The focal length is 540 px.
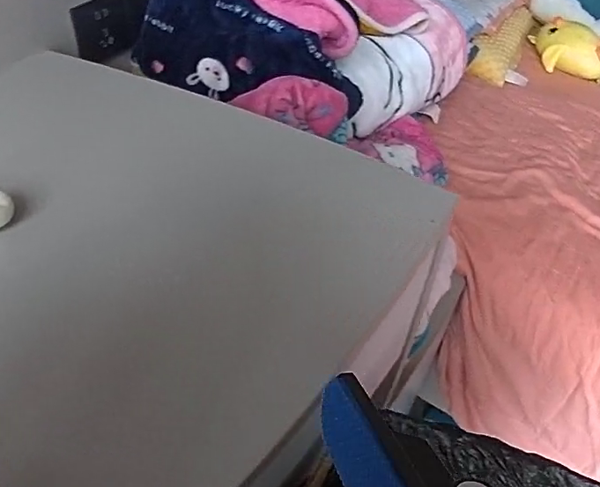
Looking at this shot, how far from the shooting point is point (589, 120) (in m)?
1.077

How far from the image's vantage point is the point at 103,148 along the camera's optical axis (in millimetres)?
416

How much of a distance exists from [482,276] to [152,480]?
2.110 feet

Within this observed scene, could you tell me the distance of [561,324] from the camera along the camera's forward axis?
728 millimetres

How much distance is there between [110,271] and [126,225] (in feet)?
0.140

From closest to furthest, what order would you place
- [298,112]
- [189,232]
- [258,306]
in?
[258,306]
[189,232]
[298,112]

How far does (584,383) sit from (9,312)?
77.2 centimetres

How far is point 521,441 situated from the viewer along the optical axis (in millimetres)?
844

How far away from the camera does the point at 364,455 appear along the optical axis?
3.88 inches

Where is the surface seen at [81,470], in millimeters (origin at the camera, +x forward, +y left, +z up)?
(224, 98, -109)

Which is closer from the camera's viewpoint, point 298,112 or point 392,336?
point 392,336

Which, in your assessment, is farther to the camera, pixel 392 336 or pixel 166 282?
pixel 392 336

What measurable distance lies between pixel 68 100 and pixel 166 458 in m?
0.376

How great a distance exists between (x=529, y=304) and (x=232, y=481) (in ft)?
2.087

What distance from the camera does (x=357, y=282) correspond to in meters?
0.324

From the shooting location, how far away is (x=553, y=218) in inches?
32.48

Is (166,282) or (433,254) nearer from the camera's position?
(166,282)

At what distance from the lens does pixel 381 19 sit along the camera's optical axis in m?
0.789

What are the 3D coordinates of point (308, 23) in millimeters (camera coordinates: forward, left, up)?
(575, -20, 244)

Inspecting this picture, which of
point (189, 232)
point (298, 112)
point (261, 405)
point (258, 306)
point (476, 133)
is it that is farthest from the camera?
point (476, 133)

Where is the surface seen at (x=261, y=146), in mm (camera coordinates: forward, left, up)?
(421, 29, 76)

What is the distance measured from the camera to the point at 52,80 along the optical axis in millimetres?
510

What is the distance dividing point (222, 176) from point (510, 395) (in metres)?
0.660
